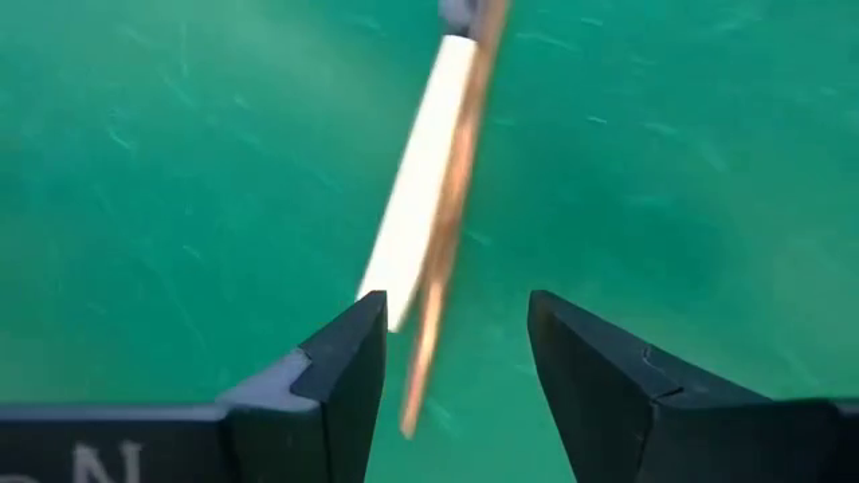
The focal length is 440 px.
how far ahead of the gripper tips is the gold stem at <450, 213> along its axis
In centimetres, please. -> Approx. 6.6 centimetres.
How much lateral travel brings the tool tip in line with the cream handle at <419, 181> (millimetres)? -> Left: 14 millimetres.
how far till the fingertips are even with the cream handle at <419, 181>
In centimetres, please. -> Approx. 6.6 centimetres.
